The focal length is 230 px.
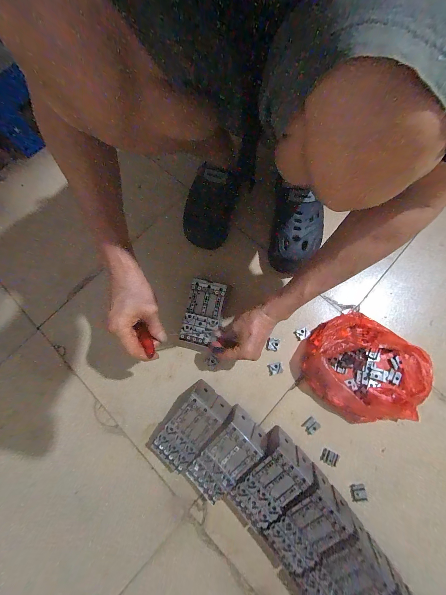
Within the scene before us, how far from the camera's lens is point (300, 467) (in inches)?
15.62

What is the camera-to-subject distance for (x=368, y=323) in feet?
1.552

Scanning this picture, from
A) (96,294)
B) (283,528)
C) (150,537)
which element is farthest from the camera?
(96,294)

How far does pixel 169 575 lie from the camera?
40.3 centimetres

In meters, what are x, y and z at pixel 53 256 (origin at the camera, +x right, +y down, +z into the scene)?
(-0.421, -0.103, 0.572)

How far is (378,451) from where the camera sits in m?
0.439

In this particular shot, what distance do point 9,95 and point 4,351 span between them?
1.931 feet

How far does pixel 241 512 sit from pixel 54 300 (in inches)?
22.86

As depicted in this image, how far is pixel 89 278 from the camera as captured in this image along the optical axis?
1.833 ft

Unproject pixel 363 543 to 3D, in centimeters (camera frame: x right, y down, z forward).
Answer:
(22.3, 39.1, 36.5)

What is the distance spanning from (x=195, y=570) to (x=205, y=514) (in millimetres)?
79

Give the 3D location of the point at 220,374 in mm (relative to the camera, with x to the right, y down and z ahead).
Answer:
(-5, 162, 486)

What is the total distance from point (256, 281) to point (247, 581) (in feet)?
1.813

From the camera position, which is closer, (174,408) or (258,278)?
(174,408)

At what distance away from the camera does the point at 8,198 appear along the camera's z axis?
0.606 metres

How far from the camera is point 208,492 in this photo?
1.355 feet

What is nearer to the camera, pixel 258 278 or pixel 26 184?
pixel 258 278

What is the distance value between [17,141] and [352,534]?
1.100 meters

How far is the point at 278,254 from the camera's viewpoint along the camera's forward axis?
517mm

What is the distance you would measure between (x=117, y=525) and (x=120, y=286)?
1.515ft

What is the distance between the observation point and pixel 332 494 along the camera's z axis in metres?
0.396

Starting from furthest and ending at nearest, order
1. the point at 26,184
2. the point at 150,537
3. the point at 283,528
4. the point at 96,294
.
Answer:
the point at 26,184
the point at 96,294
the point at 150,537
the point at 283,528

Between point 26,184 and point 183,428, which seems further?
point 26,184
